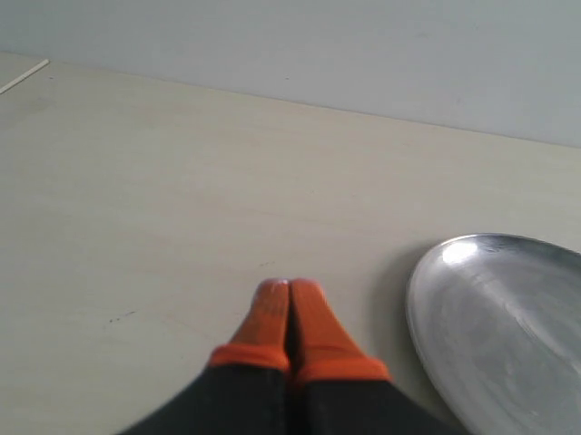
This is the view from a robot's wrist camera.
Check the photo: how much farther is the spot at 231,84 than the spot at 487,294? A rough figure will do.
approx. 267 mm
Estimate how far from the lens the spot at 468,160 is. A rough figure will do.
approx. 591 mm
Which has the lower depth value, the spot at 48,248 or the spot at 45,410?
the spot at 45,410
How far back from the lens is the spot at 194,314? A rough figure will do.
approx. 326 mm
Determine the distance from the spot at 231,84 to the spot at 213,343. A rough figure will do.
approx. 437 mm
